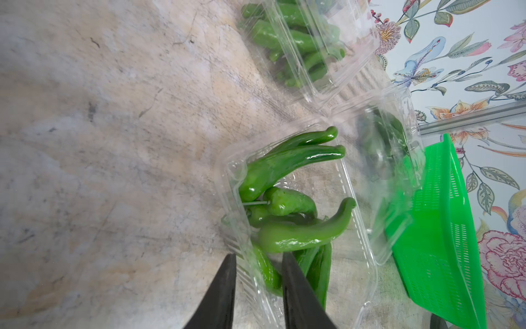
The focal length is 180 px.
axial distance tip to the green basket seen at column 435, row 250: 13.2 centimeters
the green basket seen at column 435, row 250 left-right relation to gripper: right
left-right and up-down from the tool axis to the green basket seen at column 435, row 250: 27.0 centimeters right; 15.7 centimeters down
